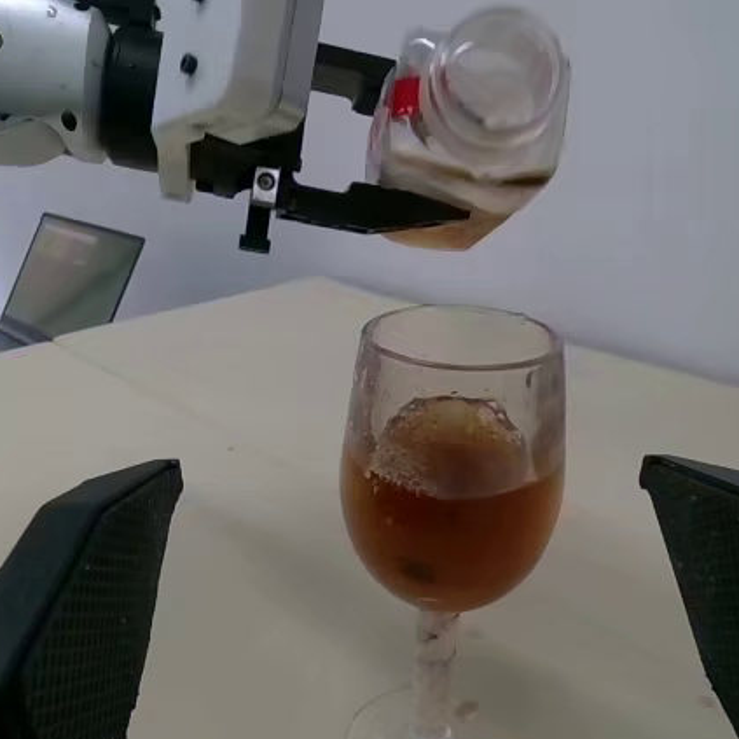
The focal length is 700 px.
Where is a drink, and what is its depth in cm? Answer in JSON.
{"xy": [451, 511], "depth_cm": 18.5}
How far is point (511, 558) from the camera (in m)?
0.196
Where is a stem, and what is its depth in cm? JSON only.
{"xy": [435, 633], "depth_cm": 23.7}
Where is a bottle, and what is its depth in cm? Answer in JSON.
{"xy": [470, 114], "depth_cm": 19.4}
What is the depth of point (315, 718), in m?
0.293
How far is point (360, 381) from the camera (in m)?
0.200
